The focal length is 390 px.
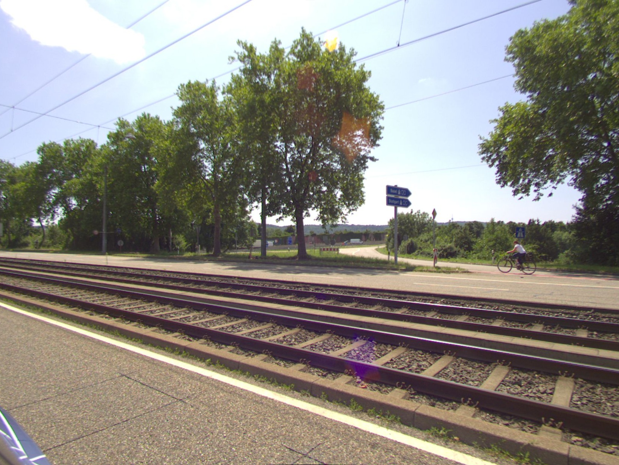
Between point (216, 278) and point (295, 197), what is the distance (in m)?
12.2

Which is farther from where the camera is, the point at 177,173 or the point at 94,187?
the point at 94,187

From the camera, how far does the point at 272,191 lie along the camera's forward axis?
34279mm

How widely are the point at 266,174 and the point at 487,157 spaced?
54.0ft

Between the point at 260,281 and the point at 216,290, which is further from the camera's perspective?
the point at 260,281

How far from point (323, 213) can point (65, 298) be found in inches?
882

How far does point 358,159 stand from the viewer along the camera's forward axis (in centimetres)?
2686

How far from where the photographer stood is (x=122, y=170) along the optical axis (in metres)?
49.0

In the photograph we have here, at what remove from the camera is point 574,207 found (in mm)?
27239

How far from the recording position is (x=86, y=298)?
11342 millimetres

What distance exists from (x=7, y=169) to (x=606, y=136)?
3845 inches

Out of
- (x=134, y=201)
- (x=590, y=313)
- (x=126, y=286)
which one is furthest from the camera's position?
(x=134, y=201)

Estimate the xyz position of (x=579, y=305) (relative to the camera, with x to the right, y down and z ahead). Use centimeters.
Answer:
(637, 167, 905)

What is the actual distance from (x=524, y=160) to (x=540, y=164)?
0.91m

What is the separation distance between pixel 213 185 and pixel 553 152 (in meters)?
30.1

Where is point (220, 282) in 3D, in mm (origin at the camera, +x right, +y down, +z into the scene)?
(-3230, 1776, 14068)

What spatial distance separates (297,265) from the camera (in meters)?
25.6

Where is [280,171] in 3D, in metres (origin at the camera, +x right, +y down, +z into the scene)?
(-2.23, -4.62, 29.84)

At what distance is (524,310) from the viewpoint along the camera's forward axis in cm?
817

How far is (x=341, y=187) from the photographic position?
3378 cm

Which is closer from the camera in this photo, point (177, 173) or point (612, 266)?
point (612, 266)

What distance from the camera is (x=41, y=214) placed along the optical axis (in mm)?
62901

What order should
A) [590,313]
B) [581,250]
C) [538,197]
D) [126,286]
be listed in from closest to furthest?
[590,313] < [126,286] < [581,250] < [538,197]
